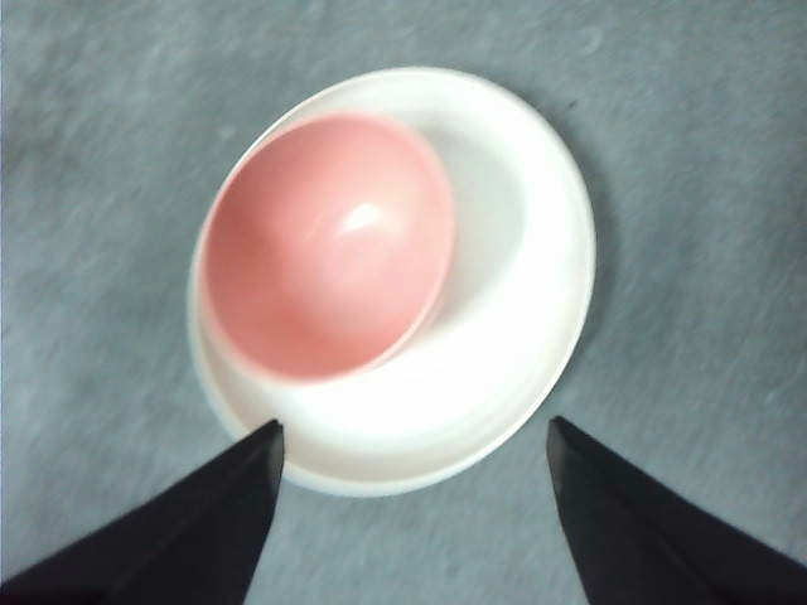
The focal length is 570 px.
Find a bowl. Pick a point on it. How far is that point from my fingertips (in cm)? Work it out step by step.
Where the fingertips would meet: at (418, 437), depth ≈ 12.3 cm
Bowl: at (330, 246), depth ≈ 30.4 cm
Ahead = object depth − fingertip depth = 30.4 − 12.3 = 18.1 cm
Right of the fingertips ≈ -4.5 cm
Down from the fingertips ≈ -5.9 cm
Distance = √(ahead² + right² + down²) = √(18.1² + (-4.5)² + (-5.9)²) = 19.6 cm
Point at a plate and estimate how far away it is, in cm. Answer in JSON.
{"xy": [517, 279], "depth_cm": 26.7}
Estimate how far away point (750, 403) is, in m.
0.234
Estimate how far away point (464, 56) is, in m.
0.308
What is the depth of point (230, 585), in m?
0.097
